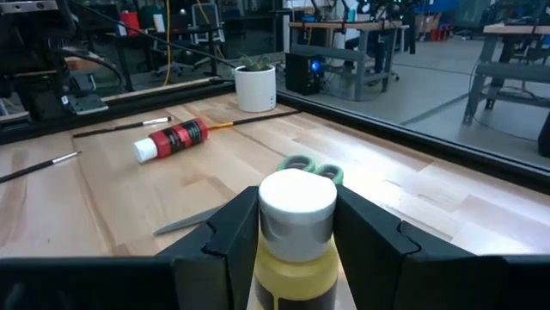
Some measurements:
**How long would a straight line from the point at (170, 116) to the white cap @ (297, 200) be, in metres?**
Roughly 0.48 metres.

**How long would a straight line from the point at (516, 57) to the point at (334, 63) be, in metres?**
Roughly 1.88 metres.

**How long would a straight line from the point at (233, 203) to the point at (352, 288) be, in metres?**
Roughly 0.05 metres.

